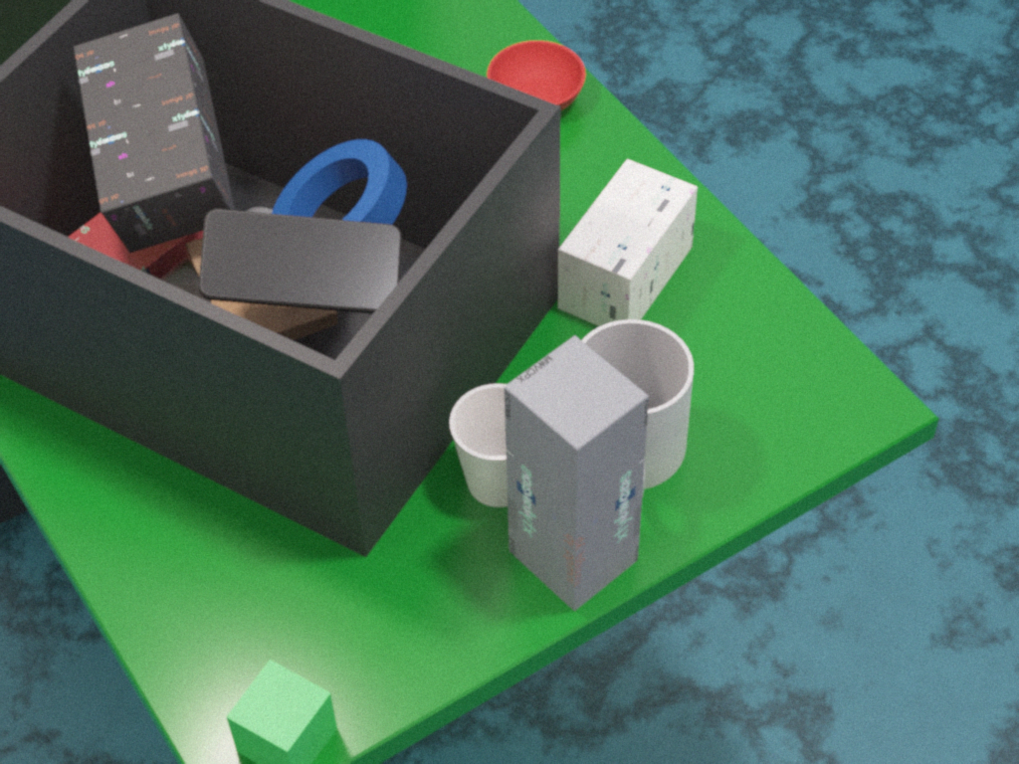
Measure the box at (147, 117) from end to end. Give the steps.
True span ≈ 17.3 cm
Endpoints: (129, 29), (173, 239)
Apparent span = √((173 - 129)² + (239 - 29)²) = 215 px
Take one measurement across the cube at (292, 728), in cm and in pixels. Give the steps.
True span ≈ 6.8 cm
Endpoints: (244, 693), (320, 749)
Apparent span = √((320 - 244)² + (749 - 693)²) = 94 px
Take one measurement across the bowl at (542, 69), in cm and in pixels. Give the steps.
True span ≈ 8.2 cm
Endpoints: (501, 51), (581, 86)
Apparent span = √((581 - 501)² + (86 - 51)²) = 87 px
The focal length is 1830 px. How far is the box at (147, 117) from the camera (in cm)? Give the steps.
Distance from the camera = focal length · true span / apparent span = 1830 · 17.3 / 215 = 147.3 cm
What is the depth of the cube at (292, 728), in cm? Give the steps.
Distance from the camera = focal length · true span / apparent span = 1830 · 6.8 / 94 = 132.4 cm
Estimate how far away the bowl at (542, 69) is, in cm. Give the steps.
Distance from the camera = focal length · true span / apparent span = 1830 · 8.2 / 87 = 172.5 cm
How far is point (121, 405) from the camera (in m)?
1.43
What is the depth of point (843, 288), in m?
2.40
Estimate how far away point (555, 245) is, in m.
1.49
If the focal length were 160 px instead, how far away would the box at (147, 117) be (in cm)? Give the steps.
Distance from the camera = focal length · true span / apparent span = 160 · 17.3 / 215 = 12.9 cm
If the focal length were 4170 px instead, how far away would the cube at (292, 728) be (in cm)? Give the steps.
Distance from the camera = focal length · true span / apparent span = 4170 · 6.8 / 94 = 301.7 cm
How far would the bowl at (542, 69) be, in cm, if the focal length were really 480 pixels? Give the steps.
Distance from the camera = focal length · true span / apparent span = 480 · 8.2 / 87 = 45.2 cm
